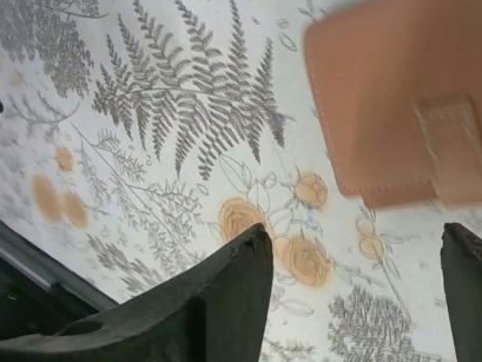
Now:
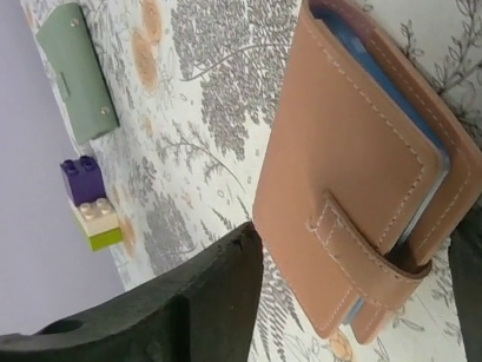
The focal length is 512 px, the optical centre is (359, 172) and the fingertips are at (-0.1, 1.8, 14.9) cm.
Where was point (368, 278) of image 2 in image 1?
[454, 175]
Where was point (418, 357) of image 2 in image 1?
[416, 230]
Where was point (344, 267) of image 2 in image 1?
[437, 156]
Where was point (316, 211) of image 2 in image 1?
[433, 102]
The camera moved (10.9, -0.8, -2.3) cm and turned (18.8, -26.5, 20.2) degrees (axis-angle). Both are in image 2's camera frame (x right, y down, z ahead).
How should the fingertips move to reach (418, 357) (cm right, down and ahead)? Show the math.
Match in image 1: (416, 230)
Lens distortion: small
Corrected for the turn = (416, 230) rotated by (-18.8, 26.5, -20.2) degrees = (768, 362)
Parallax in x = 768 - 418 = 350 px
Pixels from centre = 768 - 359 = 409 px
Depth = (focal length × move right - pixels from centre × move ahead) / parallax = (512 × 10.9 - 409 × (-2.3)) / 350 = (5580.8 - (-940.7)) / 350 = 6521.5 / 350 = 18.6 cm
Right of the camera = (x - centre x) × depth / focal length = (418 - 359) × 18.6 / 512 = 2.1 cm
Down from the camera = (y - centre y) × depth / focal length = (357 - 172) × 18.6 / 512 = 6.7 cm
Offset = (right, down, depth) - fingertips = (2.1, 6.7, 18.6) - (-0.1, 1.8, 14.9) = (2.2, 4.9, 3.7) cm
Is that point where the fingertips would close? no
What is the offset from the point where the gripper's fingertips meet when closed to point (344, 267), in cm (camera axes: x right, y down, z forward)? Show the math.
Match in image 1: (437, 156)
Lens distortion: small
Corrected for the turn = (437, 156) rotated by (-18.8, 26.5, -20.2) degrees = (746, 260)
Parallax in x = 746 - 344 = 402 px
Pixels from centre = 746 - 359 = 387 px
Depth = (focal length × move right - pixels from centre × move ahead) / parallax = (512 × 10.9 - 387 × (-2.3)) / 402 = (5580.8 - (-890.1)) / 402 = 6470.9 / 402 = 16.1 cm
Right of the camera = (x - centre x) × depth / focal length = (344 - 359) × 16.1 / 512 = -0.5 cm
Down from the camera = (y - centre y) × depth / focal length = (267 - 172) × 16.1 / 512 = 3.0 cm
Offset = (right, down, depth) - fingertips = (-0.5, 3.0, 16.1) - (-0.1, 1.8, 14.9) = (-0.4, 1.2, 1.2) cm
Is that point where the fingertips would close? maybe
